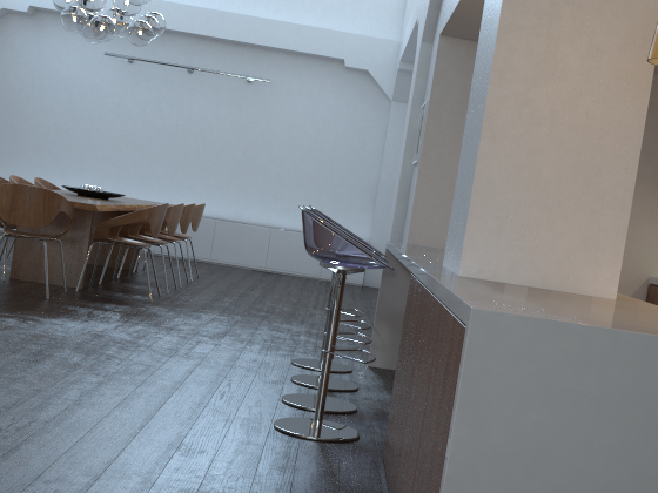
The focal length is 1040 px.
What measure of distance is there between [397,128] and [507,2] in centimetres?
1040

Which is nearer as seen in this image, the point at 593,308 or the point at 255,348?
the point at 593,308

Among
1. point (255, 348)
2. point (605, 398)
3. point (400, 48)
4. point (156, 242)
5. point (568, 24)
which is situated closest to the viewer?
point (605, 398)

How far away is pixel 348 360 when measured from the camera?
7147 mm

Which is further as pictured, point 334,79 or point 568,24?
point 334,79

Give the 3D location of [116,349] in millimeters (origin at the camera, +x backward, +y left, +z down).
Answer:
(-6298, 1245, 609)

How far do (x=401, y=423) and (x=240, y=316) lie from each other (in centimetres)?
504

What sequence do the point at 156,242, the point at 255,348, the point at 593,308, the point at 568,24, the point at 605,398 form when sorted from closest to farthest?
the point at 605,398 → the point at 593,308 → the point at 568,24 → the point at 255,348 → the point at 156,242

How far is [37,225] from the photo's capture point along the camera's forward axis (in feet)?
26.6

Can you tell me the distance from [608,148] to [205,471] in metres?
1.91

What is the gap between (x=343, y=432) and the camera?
15.8 feet

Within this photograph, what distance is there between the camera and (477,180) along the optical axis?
3.80 meters

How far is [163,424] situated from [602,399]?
2.54 meters

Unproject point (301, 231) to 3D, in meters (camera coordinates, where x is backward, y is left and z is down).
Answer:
(-14.06, 0.36, -0.20)

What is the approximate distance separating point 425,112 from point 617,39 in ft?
15.1

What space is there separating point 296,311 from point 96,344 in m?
3.57

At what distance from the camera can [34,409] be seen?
4515 mm

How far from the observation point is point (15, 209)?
26.4ft

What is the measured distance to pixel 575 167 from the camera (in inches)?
149

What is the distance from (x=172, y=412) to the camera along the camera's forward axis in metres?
4.80

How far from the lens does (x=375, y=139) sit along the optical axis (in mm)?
14456

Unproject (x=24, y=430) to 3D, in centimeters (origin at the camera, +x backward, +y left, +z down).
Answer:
(-415, 117, 71)

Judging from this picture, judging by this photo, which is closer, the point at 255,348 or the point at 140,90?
the point at 255,348
